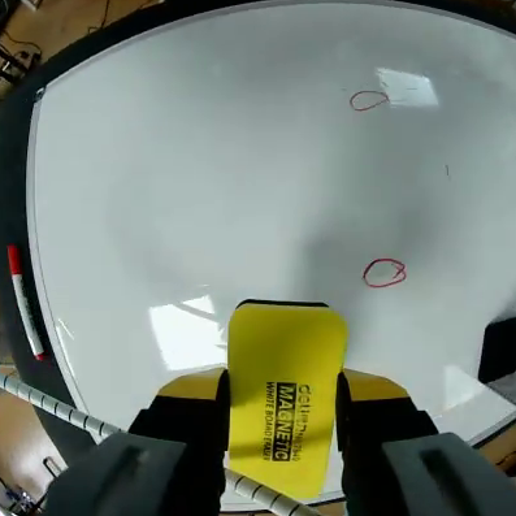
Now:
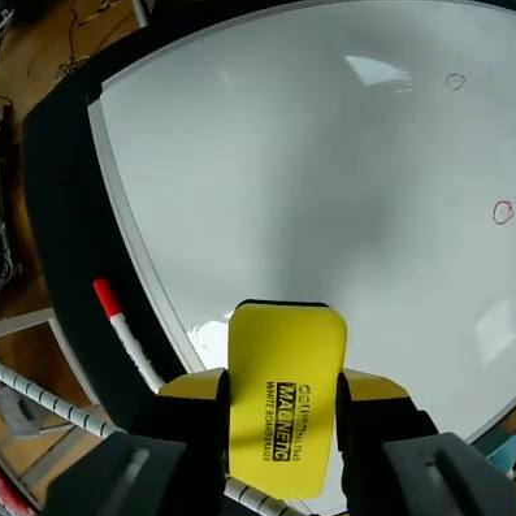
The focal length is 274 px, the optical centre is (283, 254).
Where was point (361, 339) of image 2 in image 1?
[160, 358]
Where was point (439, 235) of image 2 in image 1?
[263, 282]
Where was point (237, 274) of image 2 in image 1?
[78, 268]
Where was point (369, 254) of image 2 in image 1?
[175, 281]
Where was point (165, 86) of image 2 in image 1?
[78, 97]
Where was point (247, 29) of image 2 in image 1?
[154, 42]
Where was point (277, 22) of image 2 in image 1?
[182, 34]
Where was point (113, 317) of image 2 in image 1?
[14, 276]
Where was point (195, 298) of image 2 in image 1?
[55, 278]
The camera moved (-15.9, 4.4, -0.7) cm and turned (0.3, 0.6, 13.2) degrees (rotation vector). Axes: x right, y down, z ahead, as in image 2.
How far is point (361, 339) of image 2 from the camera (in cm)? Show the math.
Match in image 1: (160, 358)
Lens distortion: too large to triangulate
Depth ≈ 22.5 cm
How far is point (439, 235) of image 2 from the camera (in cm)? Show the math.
Match in image 1: (263, 282)
Lens distortion: too large to triangulate
Depth ≈ 22.6 cm
